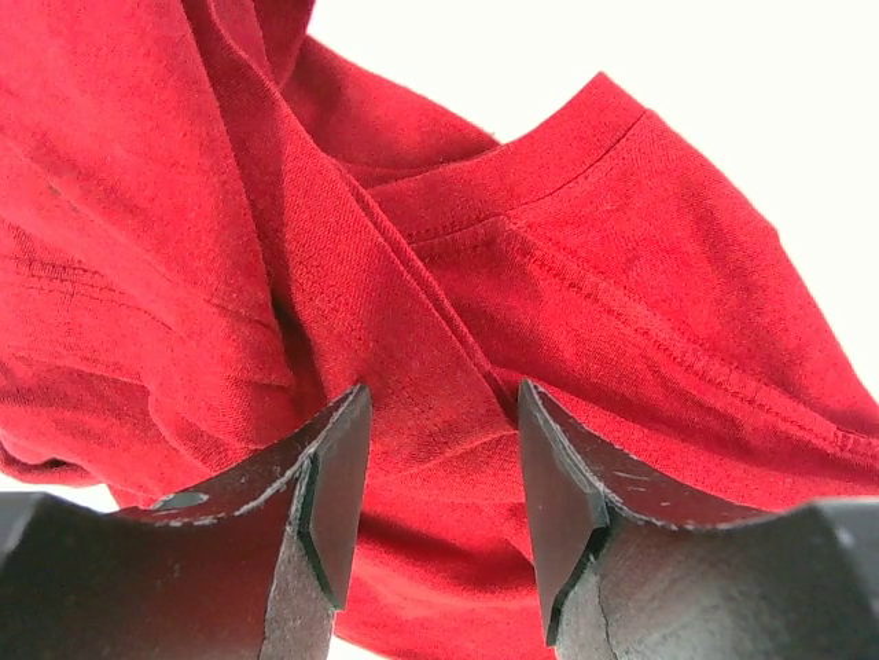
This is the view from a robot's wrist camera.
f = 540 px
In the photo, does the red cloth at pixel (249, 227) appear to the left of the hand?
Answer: Yep
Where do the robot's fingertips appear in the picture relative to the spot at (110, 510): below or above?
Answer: Above
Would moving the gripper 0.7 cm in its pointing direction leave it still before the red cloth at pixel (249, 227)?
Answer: Yep
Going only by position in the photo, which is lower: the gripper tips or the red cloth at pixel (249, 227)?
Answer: The gripper tips
